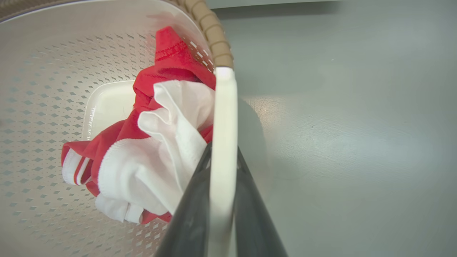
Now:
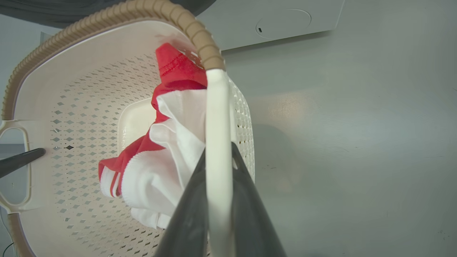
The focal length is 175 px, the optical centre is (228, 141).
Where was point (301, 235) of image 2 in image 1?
out of view
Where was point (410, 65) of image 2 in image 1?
out of view
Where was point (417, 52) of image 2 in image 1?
out of view
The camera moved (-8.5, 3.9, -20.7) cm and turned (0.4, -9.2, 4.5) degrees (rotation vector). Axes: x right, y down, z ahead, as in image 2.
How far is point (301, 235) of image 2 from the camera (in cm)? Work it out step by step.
In image 1: out of view, so can't triangulate
Depth by eye ≈ 32.4 cm
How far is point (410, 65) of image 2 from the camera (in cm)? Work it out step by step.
In image 1: out of view, so can't triangulate
Depth by eye ≈ 28.0 cm
